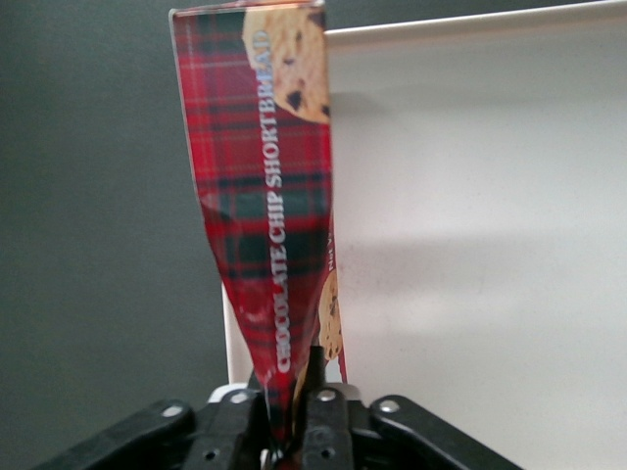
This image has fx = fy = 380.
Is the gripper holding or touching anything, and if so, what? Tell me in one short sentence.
It is holding a red tartan package of chocolate chip shortbread.
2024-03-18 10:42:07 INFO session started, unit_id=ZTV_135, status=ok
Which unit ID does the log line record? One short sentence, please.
The log line records the unit ID ZTV_135.
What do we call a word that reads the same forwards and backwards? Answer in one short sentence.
It is called a palindrome.
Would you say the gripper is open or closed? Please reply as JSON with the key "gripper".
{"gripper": "closed"}
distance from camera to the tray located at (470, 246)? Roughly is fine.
22 cm
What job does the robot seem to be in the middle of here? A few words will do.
Moving a packet of shortbread
